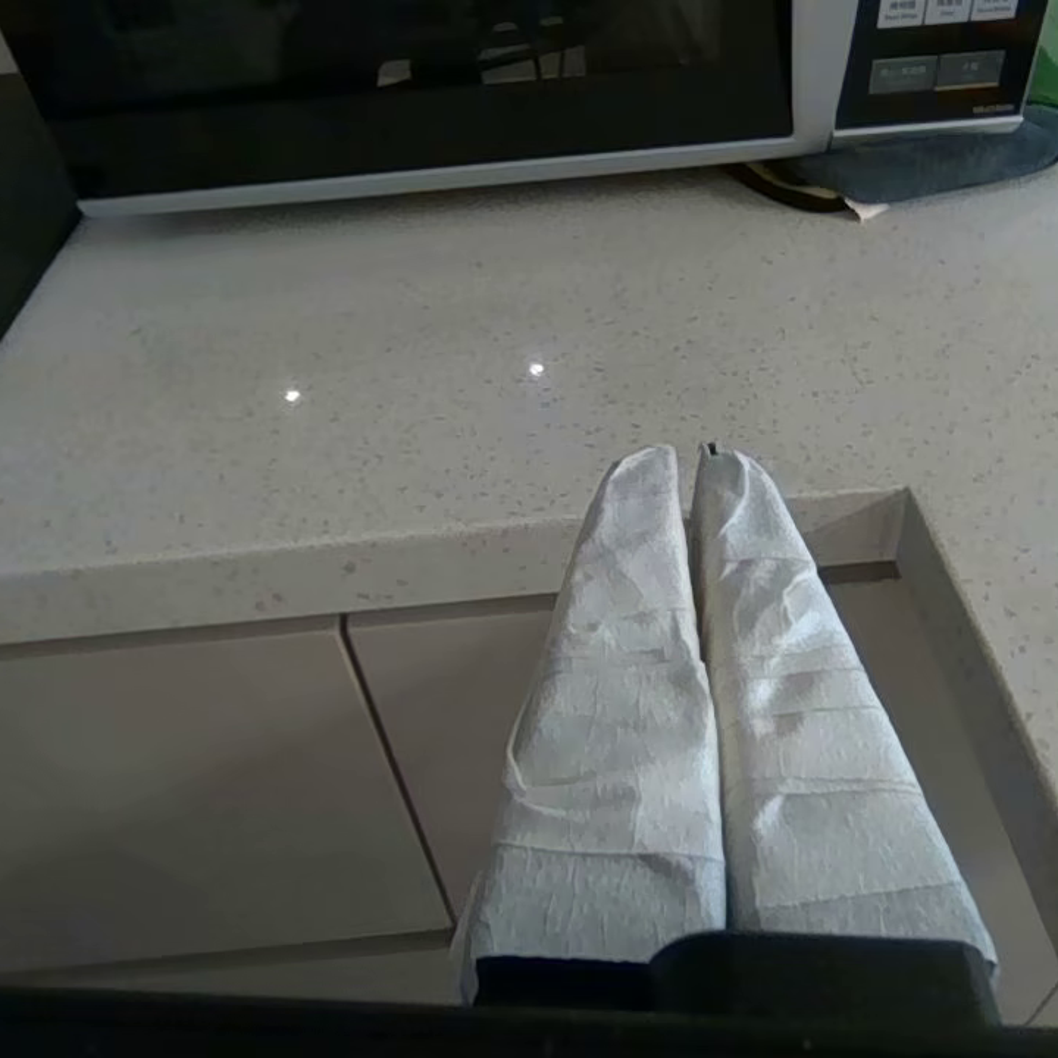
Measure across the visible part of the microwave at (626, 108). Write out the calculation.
Real size: about 47.0 cm
Edges: (37, 108), (1021, 108)
Size in pixels = 1021 - 37 = 984 px
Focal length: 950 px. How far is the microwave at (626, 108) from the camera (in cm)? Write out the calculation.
Depth = focal length * real size / size in pixels = 950 * 47.0 / 984 = 45.4 cm
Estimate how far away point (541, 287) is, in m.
0.444
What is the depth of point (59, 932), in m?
0.472
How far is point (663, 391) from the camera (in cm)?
38.5
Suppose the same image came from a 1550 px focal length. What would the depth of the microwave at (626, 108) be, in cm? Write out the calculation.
Depth = focal length * real size / size in pixels = 1550 * 47.0 / 984 = 74.0 cm
